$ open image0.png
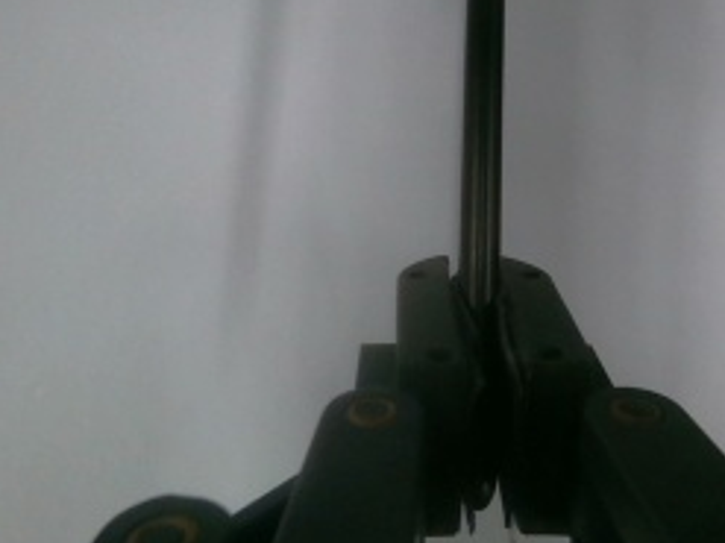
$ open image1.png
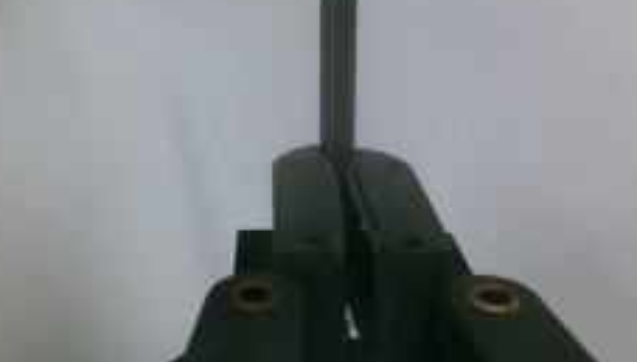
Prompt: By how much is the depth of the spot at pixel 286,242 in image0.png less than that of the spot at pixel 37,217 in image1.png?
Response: 10.9 cm

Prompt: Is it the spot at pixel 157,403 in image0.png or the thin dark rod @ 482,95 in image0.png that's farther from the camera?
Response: the spot at pixel 157,403 in image0.png

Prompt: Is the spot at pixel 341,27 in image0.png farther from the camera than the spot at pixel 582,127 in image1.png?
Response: no

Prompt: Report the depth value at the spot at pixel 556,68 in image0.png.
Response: 15.4 cm

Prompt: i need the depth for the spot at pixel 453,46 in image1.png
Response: 29.0 cm

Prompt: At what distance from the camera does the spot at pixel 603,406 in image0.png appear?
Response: 7.0 cm

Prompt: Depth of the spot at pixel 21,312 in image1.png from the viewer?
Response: 23.0 cm

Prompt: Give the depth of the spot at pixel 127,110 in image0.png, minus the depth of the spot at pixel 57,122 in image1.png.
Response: -13.8 cm

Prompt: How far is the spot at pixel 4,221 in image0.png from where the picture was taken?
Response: 13.4 cm

